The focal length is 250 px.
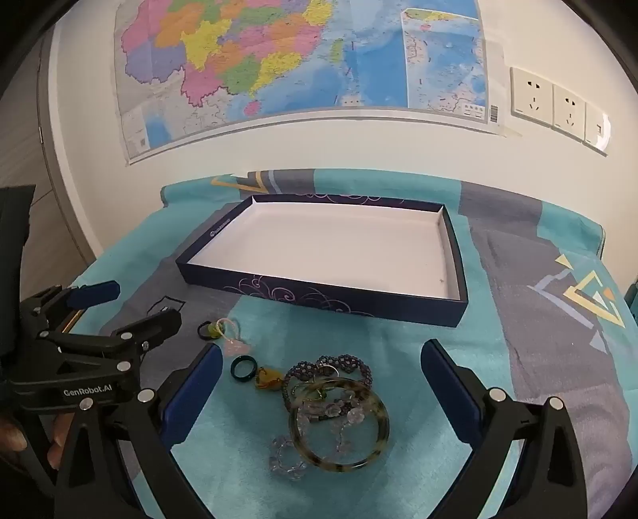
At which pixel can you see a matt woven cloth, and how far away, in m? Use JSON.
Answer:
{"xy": [414, 357], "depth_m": 0.168}

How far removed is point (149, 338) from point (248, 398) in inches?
3.29

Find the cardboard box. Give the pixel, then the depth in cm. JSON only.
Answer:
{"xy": [319, 295], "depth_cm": 20.4}

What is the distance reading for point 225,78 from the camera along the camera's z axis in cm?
33.3

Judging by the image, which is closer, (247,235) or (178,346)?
(178,346)

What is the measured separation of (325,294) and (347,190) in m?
0.263

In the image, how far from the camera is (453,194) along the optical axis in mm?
344

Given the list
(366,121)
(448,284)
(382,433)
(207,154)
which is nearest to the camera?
(382,433)

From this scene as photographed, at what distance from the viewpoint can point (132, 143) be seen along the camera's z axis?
487 mm

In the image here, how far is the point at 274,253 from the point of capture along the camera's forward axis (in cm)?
29.1

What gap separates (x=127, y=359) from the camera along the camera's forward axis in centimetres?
8.4

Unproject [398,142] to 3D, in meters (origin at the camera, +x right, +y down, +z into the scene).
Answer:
(0.128, -0.218, 0.344)

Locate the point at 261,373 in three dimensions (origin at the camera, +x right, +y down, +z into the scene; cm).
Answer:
(-4.2, 7.0, 16.2)

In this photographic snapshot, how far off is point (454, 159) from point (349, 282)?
290 mm

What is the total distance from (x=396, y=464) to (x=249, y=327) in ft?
0.532

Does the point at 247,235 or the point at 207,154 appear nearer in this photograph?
the point at 247,235

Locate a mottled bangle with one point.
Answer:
(339, 463)

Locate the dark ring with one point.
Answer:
(243,367)

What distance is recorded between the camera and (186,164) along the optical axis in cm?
49.0

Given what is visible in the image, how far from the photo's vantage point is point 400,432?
12.6 cm

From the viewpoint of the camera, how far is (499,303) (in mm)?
193
